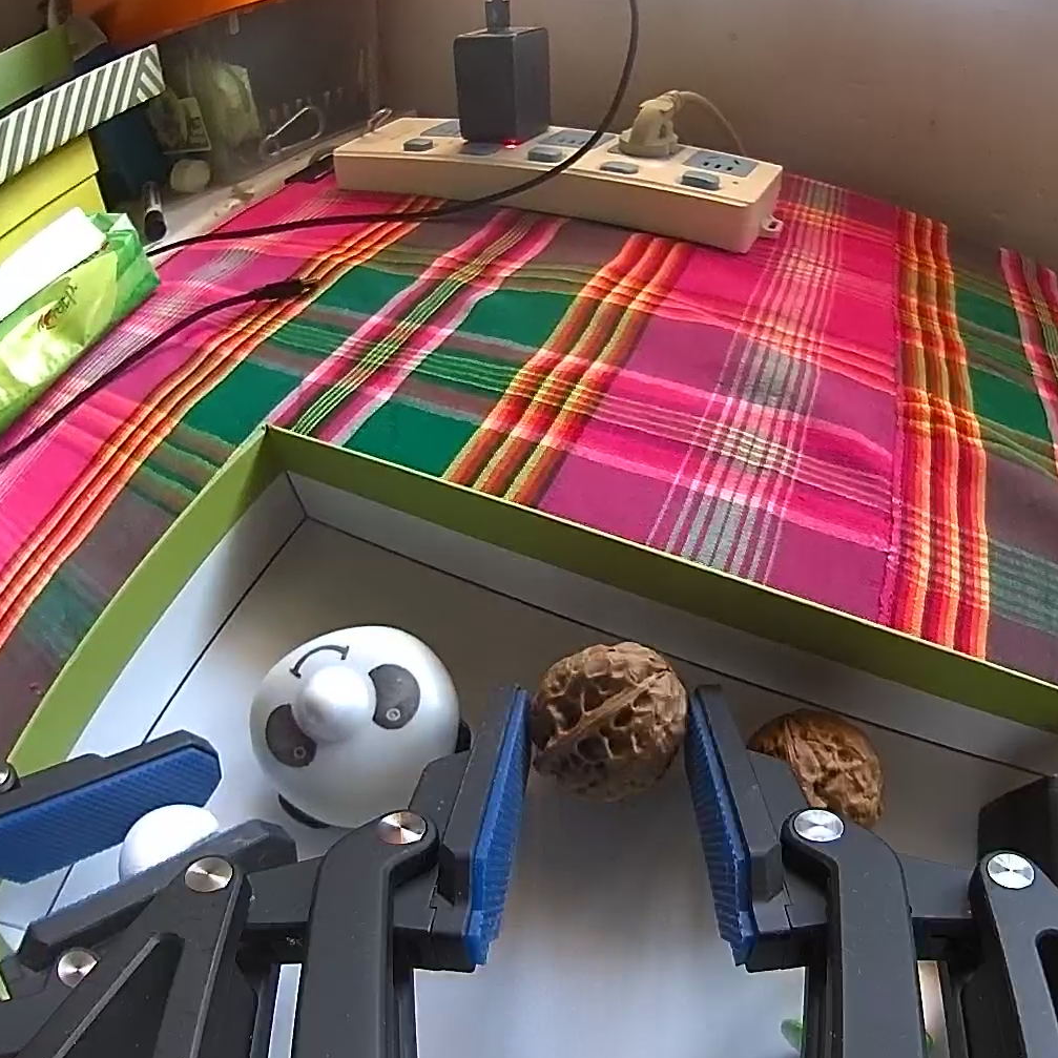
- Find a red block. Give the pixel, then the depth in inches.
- I don't see the red block anywhere in the frame.
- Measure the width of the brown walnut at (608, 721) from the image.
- The physical width of the brown walnut at (608, 721) comes out to 1.1 inches.
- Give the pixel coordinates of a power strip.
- (615, 196)
